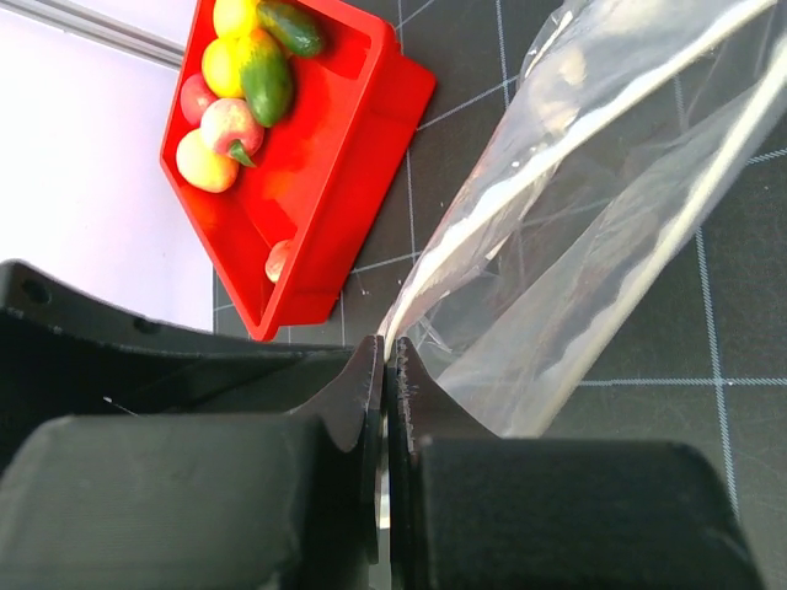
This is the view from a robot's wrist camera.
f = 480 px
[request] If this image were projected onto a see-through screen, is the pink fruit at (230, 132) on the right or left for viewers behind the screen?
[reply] right
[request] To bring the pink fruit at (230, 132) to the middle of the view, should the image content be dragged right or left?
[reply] right
